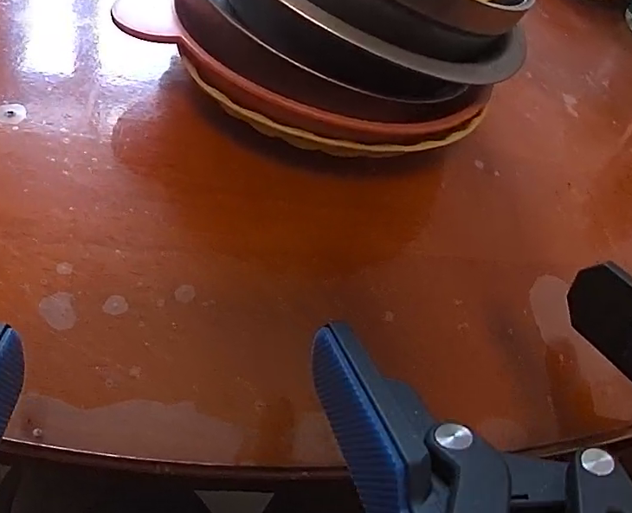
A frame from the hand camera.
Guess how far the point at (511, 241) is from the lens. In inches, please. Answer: Roughly 8.1 in from the viewpoint.
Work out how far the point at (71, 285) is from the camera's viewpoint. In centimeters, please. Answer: It's about 14.3 cm away.
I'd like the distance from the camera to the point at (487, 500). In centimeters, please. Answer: Close to 7.0 cm.
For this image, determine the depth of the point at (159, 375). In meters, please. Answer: It's about 0.137 m away.
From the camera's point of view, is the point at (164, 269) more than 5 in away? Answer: yes
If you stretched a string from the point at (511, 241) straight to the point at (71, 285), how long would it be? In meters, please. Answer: It's about 0.162 m.
